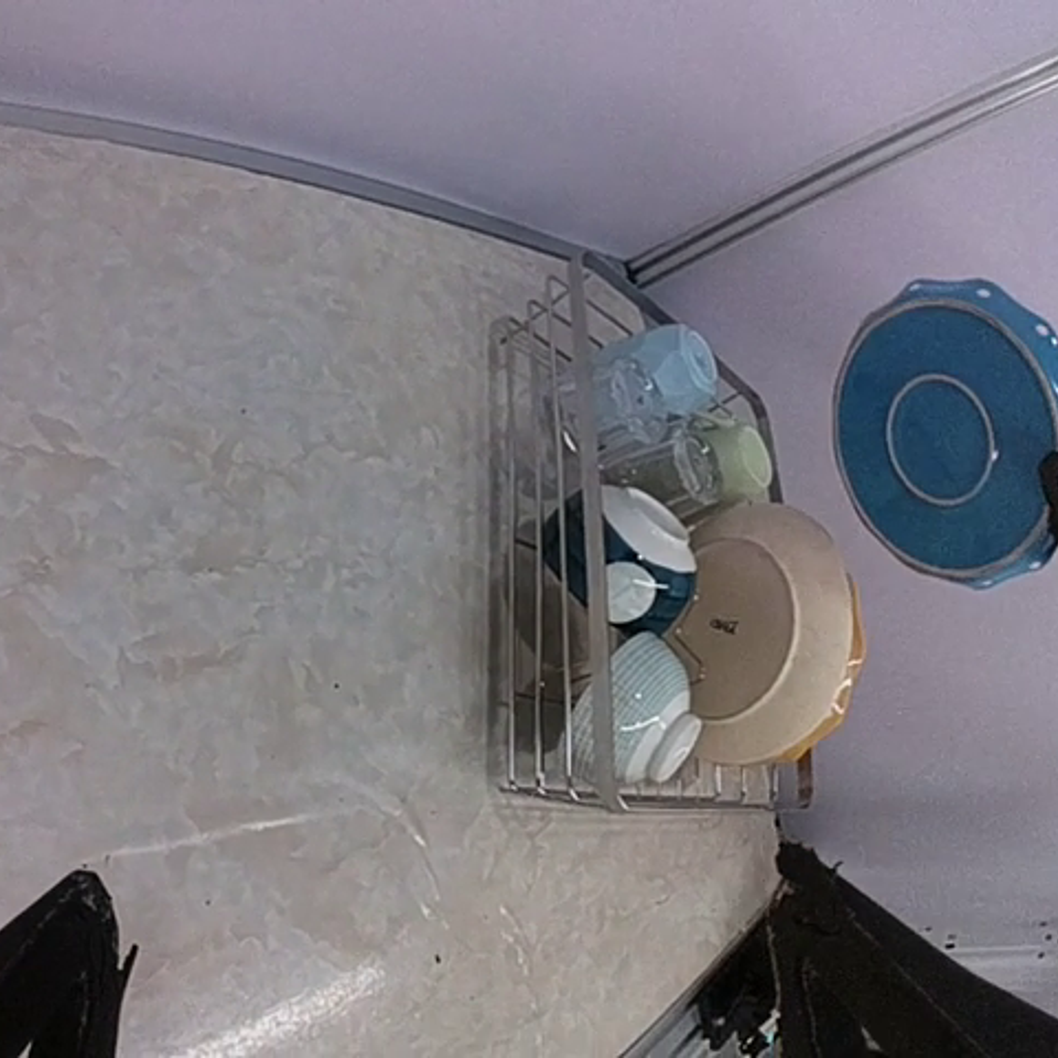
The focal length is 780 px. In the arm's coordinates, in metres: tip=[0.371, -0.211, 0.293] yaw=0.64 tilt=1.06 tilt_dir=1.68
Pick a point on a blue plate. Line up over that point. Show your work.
Blue plate: at (962, 391)
Spot straight below the gripper: (5, 840)
Error right in the picture: about 0.378 m
Error up in the picture: about 0.228 m
Picture right, in the arm's axes = (cos(yaw), sin(yaw)) = (cos(0.64), sin(0.64)) = (0.802, 0.597)
Picture up, in the arm's axes = (-sin(yaw), cos(yaw)) = (-0.597, 0.802)
Move = error right * picture right + error up * picture up = 0.378 * (0.802, 0.597) + 0.228 * (-0.597, 0.802) = (0.167, 0.409) m
Target = tip + move = (0.371, -0.211) + (0.167, 0.409) = (0.538, 0.198) m
Length of the move = sqrt(0.167^2 + 0.409^2) = 0.442 m
Lined up before moving (within 0.02 m)? 0.442 >= 0.02, so no
